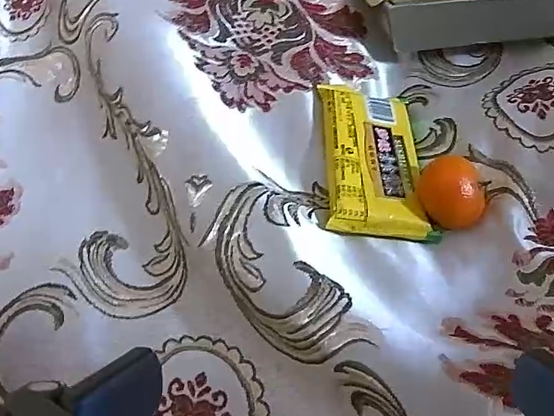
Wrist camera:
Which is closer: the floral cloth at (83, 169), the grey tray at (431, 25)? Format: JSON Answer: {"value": "floral cloth"}
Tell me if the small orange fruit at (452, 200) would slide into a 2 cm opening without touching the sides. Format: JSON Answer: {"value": false}
